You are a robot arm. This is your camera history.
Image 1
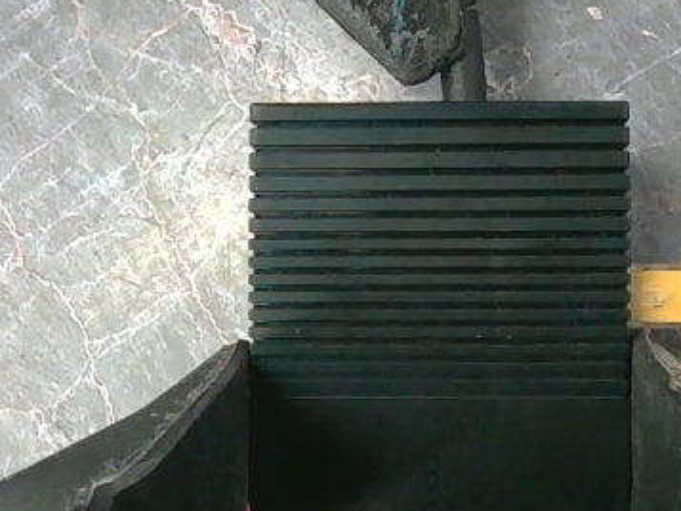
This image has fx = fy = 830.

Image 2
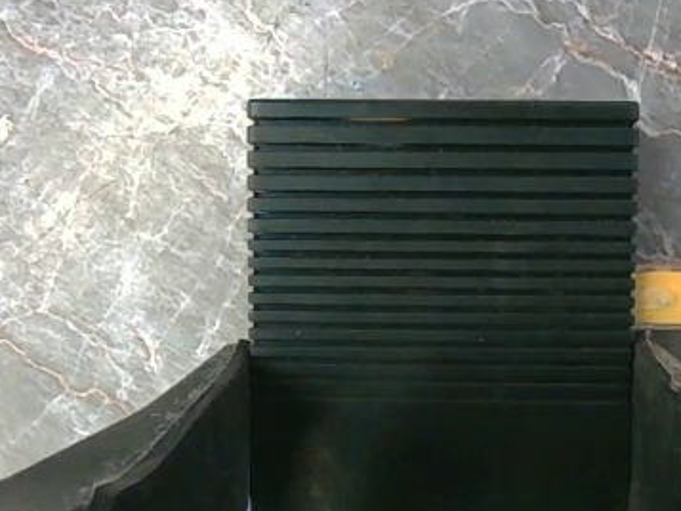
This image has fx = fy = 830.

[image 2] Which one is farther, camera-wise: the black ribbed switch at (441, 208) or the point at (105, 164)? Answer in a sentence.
That would be the point at (105, 164).
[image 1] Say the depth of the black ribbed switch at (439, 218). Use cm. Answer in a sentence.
The black ribbed switch at (439, 218) sits about 13.7cm away.
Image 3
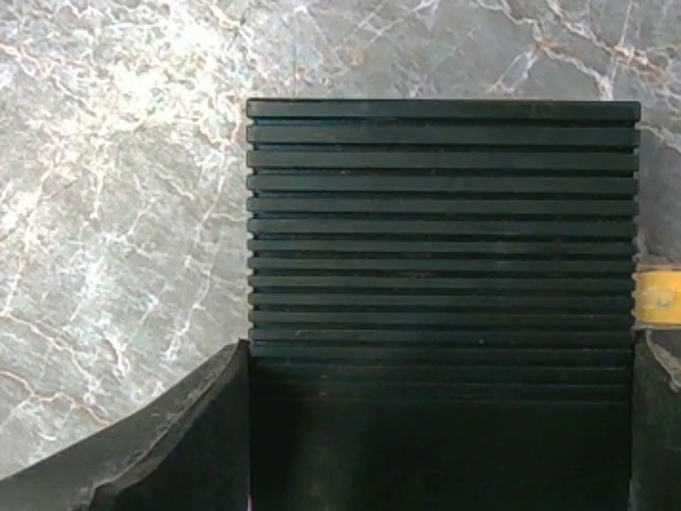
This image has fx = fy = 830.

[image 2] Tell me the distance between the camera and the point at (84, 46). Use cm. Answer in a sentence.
It's about 17.8cm away.
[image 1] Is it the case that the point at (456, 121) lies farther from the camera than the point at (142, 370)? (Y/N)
N
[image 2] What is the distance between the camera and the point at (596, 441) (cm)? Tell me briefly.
About 13.5cm.
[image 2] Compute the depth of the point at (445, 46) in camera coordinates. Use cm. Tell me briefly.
About 16.3cm.
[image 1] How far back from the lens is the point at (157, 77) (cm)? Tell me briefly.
Roughly 20.1cm.
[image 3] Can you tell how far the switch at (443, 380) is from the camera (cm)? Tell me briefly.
13.9cm.
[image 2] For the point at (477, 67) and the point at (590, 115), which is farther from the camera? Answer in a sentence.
The point at (477, 67), it's more distant.
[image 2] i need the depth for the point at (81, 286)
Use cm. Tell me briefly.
Looks like 18.1cm.
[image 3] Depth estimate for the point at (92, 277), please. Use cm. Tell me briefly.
17.6cm, roughly.
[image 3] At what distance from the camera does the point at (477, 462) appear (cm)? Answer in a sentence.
The point at (477, 462) sits about 13.9cm away.
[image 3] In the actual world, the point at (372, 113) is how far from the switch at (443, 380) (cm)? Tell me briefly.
4.6cm
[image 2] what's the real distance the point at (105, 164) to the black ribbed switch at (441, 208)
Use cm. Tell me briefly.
About 7.8cm.
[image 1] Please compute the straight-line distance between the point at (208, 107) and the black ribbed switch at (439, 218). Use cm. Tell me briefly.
Estimated: 8.0cm.
